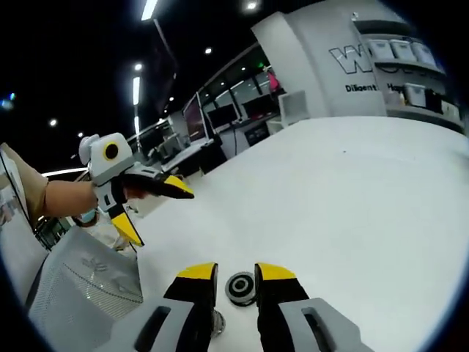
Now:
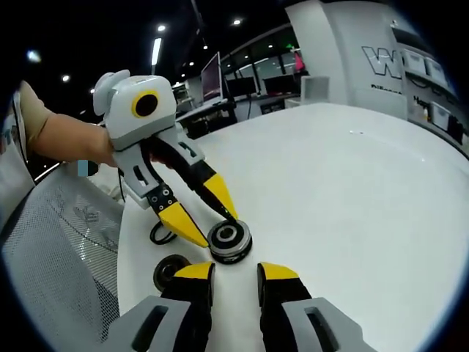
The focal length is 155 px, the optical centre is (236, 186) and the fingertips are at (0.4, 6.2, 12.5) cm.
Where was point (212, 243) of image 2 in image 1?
[229, 292]
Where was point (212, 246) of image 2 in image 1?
[229, 294]
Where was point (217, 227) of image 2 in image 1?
[231, 280]
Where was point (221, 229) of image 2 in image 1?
[235, 282]
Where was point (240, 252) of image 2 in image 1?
[252, 298]
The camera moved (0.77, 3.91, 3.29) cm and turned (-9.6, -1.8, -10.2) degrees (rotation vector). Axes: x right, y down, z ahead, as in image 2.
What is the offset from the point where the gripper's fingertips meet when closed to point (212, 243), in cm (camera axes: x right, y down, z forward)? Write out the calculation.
Same point in image 1: (229, 292)
Lens distortion: too large to triangulate
Depth: about 13.4 cm
Right of the camera: about -2.2 cm
Down from the camera: about 5.3 cm
Offset = (right, down, depth) - fingertips = (-2.2, 5.3, 13.4) - (0.4, 6.2, 12.5) = (-2.6, -0.9, 0.9) cm
If I closed now, would that point be between the fingertips? maybe
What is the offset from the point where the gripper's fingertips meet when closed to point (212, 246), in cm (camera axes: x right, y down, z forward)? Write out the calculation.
Same point in image 1: (229, 294)
Lens distortion: too large to triangulate
Depth: about 13.2 cm
Right of the camera: about -2.1 cm
Down from the camera: about 5.4 cm
Offset = (right, down, depth) - fingertips = (-2.1, 5.4, 13.2) - (0.4, 6.2, 12.5) = (-2.5, -0.8, 0.7) cm
If I closed now, would that point be between the fingertips? maybe
